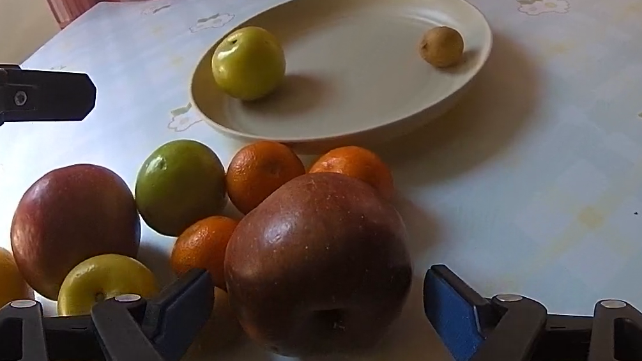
Q: Planning a pinch grasp on the small brown fruit at (441, 46): how wide is it?
a) 0.057m
b) 0.028m
A: b
Q: Looking at the green apple at (248, 62), how wide is it?
a) 0.084m
b) 0.047m
A: b
Q: Before I do anything, I need to know how wide the big dark red apple at (319, 262) is.
a) 0.077m
b) 0.054m
A: b
Q: What depth does the camera see the cream plate at (360, 74) at?
a) 1.226m
b) 0.611m
c) 0.305m
A: c
Q: Distance of the green apple at (248, 62) from the lens?
a) 0.466m
b) 0.175m
c) 0.286m
A: c
Q: How far from the camera would you say the green fruit at (179, 186) is?
a) 0.389m
b) 0.210m
A: b
Q: Estimate how far the green fruit at (179, 186) lies from the small brown fruit at (441, 46) in the physical scene.
a) 0.299m
b) 0.173m
c) 0.518m
d) 0.898m
A: b
Q: Hey, which is nearer the camera, the big dark red apple at (319, 262) or the small brown fruit at (441, 46)?
a) the small brown fruit
b) the big dark red apple
A: b
